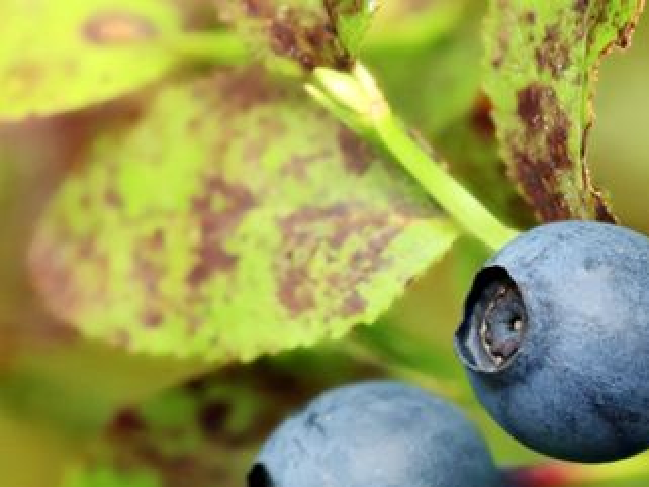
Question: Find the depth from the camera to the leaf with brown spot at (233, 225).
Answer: 91 mm.

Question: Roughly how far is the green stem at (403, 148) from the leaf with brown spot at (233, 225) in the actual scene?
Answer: 10 mm.

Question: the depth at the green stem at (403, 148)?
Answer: 84 mm.

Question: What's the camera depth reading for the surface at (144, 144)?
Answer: 97 mm.

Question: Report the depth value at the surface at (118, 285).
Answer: 95 mm.

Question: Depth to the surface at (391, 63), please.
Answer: 104 mm.

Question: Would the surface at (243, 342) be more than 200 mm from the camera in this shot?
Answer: No.

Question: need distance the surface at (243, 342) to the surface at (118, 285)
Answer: 9 mm.

